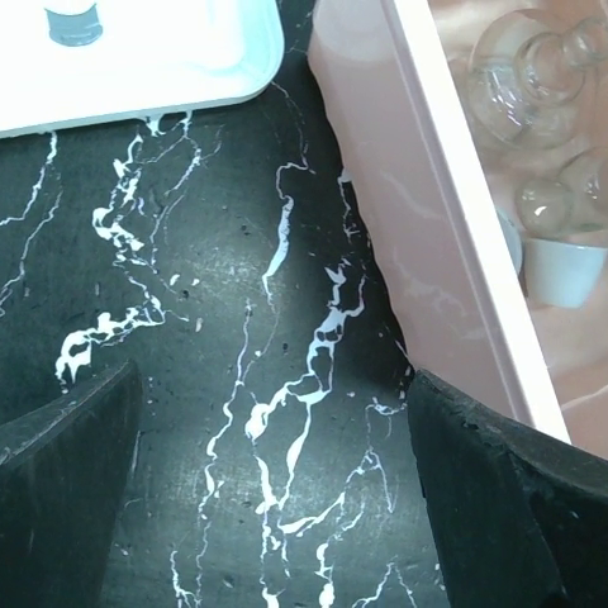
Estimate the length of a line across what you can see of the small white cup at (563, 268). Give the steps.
Actual span ~ 3.8 cm
Edges: (559, 307), (567, 243)
Apparent span = sqrt((567 - 559)**2 + (307 - 243)**2) = 64 px
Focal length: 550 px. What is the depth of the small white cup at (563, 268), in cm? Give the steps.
Distance = focal length * actual span / apparent span = 550 * 3.8 / 64 = 32.7 cm
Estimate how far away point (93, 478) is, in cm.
11.3
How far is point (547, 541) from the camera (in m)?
0.07
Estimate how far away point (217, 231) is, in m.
0.31
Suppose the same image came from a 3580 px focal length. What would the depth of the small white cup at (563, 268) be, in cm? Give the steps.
Distance = focal length * actual span / apparent span = 3580 * 3.8 / 64 = 212.6 cm
